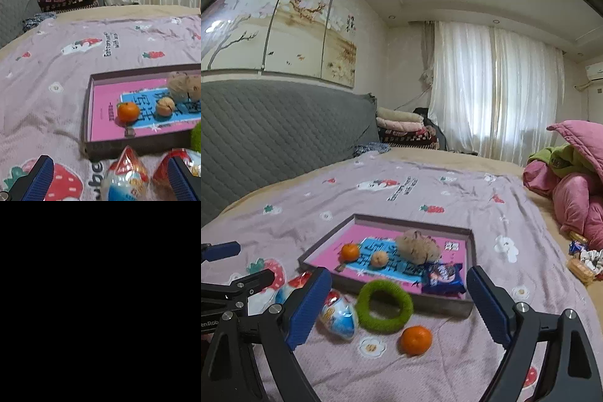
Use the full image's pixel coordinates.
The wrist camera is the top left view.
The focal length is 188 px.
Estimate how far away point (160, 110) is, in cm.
30.7
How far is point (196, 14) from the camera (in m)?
1.134
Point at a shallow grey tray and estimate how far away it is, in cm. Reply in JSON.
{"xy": [89, 113], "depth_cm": 32.6}
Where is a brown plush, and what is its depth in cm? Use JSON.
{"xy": [188, 85], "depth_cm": 32.1}
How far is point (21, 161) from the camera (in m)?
0.257
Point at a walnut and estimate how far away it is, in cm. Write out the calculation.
Position in the image: (165, 107)
Edges: (165, 96), (165, 117)
Size in pixels = 117 - 96 = 21 px
Real size ≈ 3.5 cm
Distance = focal length × real size / size in pixels = 188 × 3.5 / 21 = 31.3 cm
